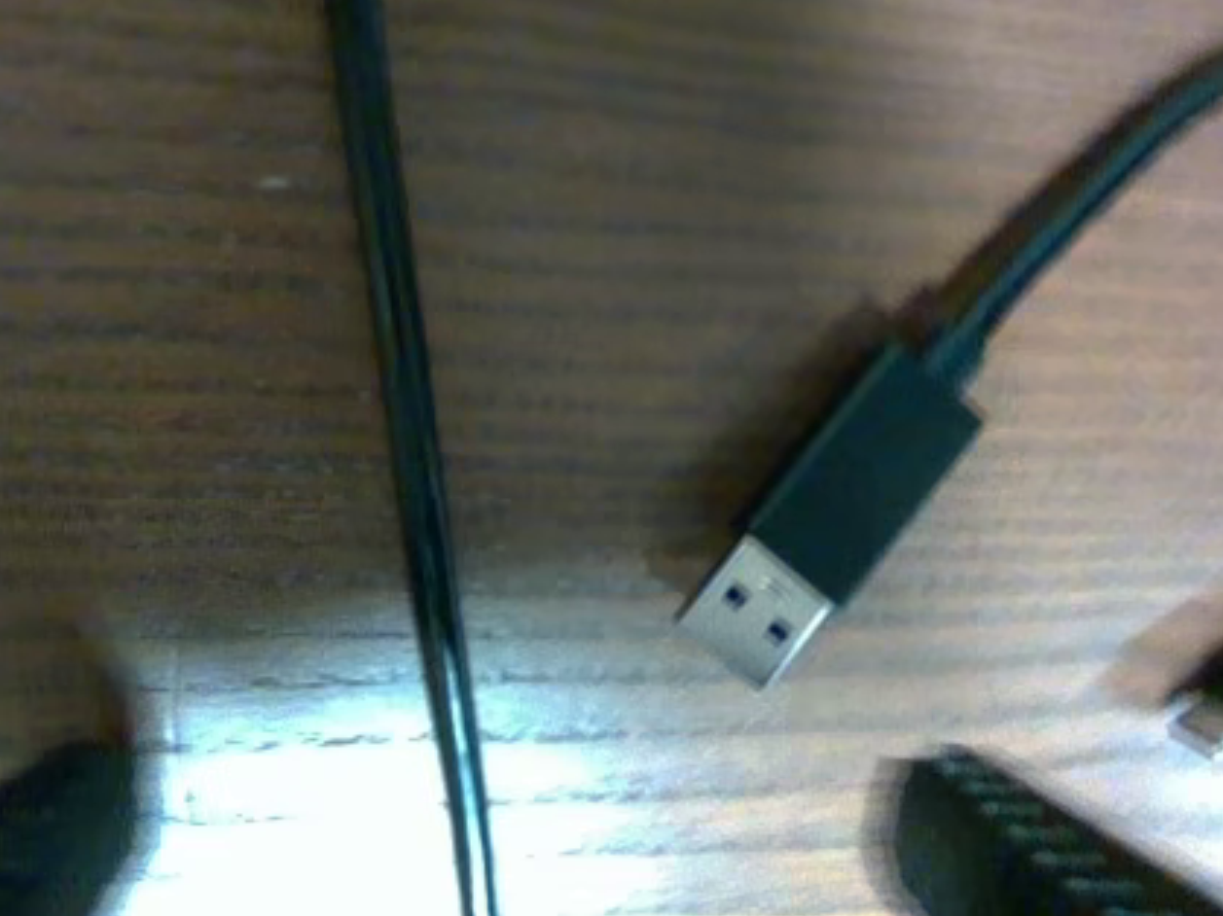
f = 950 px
Q: For a two-finger grasp, how wide is the black USB plug @ 897,433, in centimetres?
A: 1.4
Q: How long is the black USB plug @ 897,433, in centimetres?
A: 3.9
Q: I want to know how far the black USB plug @ 897,433 is from the camera. [centimetres]
A: 10.3
